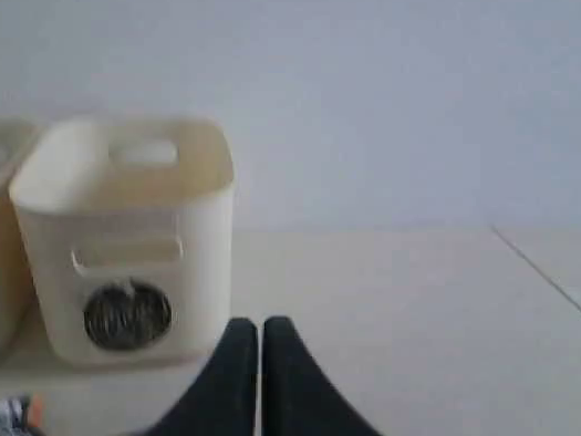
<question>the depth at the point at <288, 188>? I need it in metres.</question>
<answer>The camera is 0.672 metres from the point at <288, 188>.</answer>
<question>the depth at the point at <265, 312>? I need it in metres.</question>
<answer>The camera is 0.540 metres from the point at <265, 312>.</answer>
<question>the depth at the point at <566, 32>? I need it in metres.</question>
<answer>The camera is 0.627 metres from the point at <566, 32>.</answer>
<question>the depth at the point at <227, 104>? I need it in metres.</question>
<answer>The camera is 0.620 metres from the point at <227, 104>.</answer>
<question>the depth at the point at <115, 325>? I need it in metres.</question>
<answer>The camera is 0.434 metres from the point at <115, 325>.</answer>
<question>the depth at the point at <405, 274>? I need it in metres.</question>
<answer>The camera is 0.618 metres from the point at <405, 274>.</answer>
